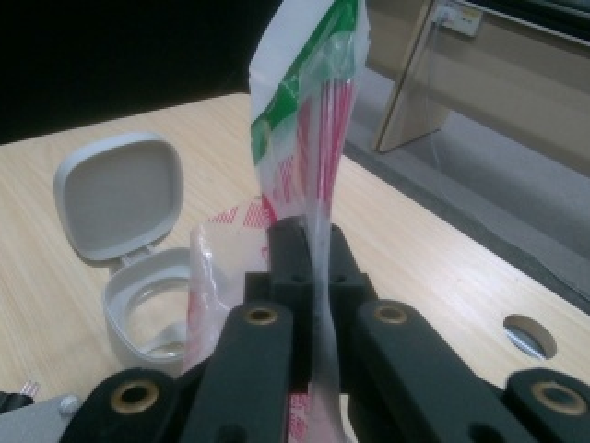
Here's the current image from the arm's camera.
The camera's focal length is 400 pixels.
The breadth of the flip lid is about 7.4 cm.
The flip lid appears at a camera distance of 22.5 cm.
